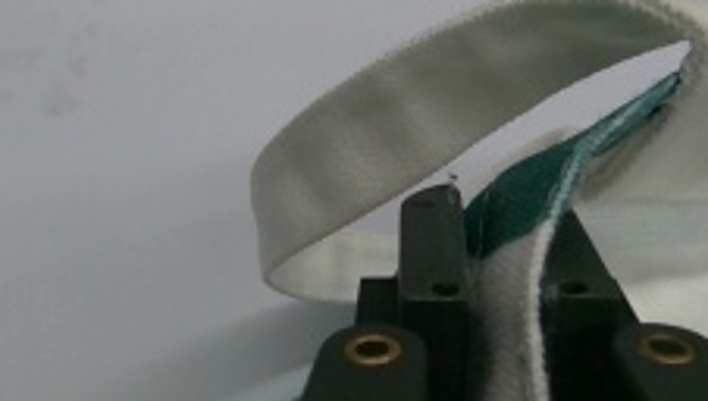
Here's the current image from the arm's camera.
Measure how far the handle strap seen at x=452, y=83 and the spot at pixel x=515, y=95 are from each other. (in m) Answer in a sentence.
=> The distance from the handle strap seen at x=452, y=83 to the spot at pixel x=515, y=95 is 0.009m.
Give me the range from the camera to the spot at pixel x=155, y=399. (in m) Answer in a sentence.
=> From where the picture was taken, the spot at pixel x=155, y=399 is about 0.193m away.
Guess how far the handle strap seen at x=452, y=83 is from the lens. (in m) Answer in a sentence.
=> Seen from the camera, the handle strap seen at x=452, y=83 lies at a depth of 0.094m.
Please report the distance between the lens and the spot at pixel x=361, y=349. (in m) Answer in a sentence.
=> The camera is separated from the spot at pixel x=361, y=349 by 0.076m.
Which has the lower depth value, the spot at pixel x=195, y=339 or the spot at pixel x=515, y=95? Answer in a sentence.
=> Of the spot at pixel x=195, y=339 and the spot at pixel x=515, y=95, nearest the camera position is the spot at pixel x=515, y=95.
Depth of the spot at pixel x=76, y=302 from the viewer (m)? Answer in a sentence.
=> In camera coordinates, the spot at pixel x=76, y=302 has a depth of 0.208m.
